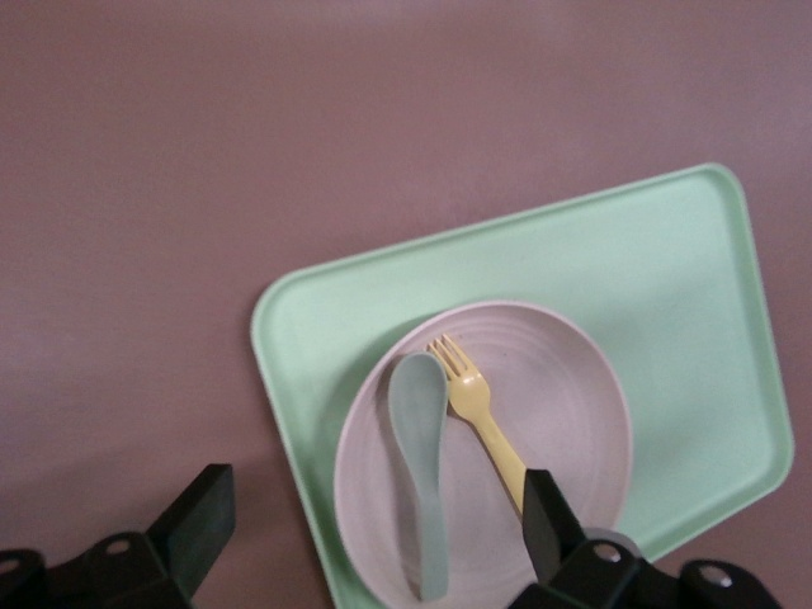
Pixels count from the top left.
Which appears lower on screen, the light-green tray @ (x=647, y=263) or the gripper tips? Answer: The gripper tips.
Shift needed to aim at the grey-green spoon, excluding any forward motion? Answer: 1.5 cm to the right / 1.2 cm up.
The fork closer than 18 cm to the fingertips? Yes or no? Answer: Yes.
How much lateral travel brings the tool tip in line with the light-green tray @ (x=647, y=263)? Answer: 17.9 cm to the right.
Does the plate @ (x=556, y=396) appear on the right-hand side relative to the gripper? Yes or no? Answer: Yes.
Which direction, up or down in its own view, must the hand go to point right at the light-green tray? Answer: Up.
